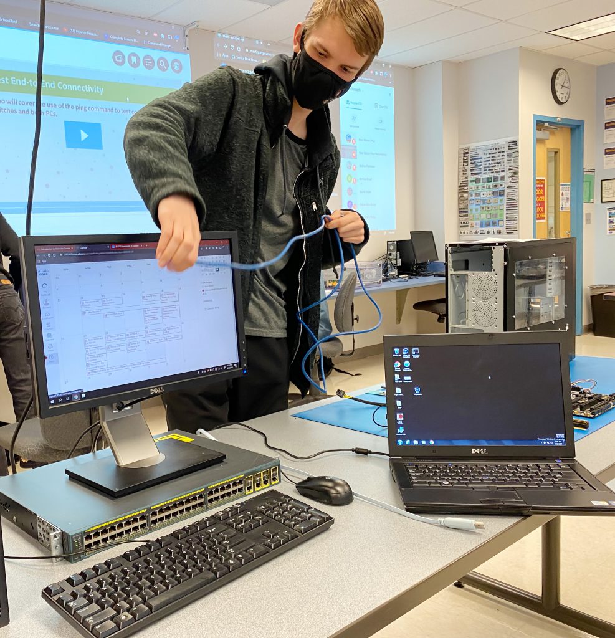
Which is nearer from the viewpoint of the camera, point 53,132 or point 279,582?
point 279,582

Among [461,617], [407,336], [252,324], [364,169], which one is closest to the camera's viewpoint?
[407,336]

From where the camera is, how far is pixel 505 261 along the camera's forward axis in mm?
1892

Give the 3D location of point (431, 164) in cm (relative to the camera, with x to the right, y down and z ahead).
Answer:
(117, -146, 568)

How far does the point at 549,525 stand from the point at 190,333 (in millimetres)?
1231

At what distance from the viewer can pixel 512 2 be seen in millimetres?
4074

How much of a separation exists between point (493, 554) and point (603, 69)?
647cm

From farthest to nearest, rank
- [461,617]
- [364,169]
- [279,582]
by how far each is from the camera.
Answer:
1. [364,169]
2. [461,617]
3. [279,582]

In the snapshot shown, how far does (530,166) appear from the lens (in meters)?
5.39

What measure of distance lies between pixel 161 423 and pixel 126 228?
128 cm

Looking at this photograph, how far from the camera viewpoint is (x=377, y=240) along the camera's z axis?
555 centimetres

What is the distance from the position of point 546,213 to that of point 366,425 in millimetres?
5168

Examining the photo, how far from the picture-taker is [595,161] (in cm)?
613

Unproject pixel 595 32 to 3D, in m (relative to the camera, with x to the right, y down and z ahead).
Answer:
(2.35, -2.34, 4.94)

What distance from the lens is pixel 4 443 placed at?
192 centimetres

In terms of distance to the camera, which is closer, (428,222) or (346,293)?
(346,293)

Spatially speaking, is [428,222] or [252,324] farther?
[428,222]

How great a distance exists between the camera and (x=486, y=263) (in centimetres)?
197

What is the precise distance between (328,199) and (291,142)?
8.1 inches

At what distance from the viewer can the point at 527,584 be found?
6.37 ft

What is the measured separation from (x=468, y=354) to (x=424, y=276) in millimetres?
4253

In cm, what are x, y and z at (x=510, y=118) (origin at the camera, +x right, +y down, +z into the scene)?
(177, -175, 528)

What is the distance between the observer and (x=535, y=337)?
112 cm
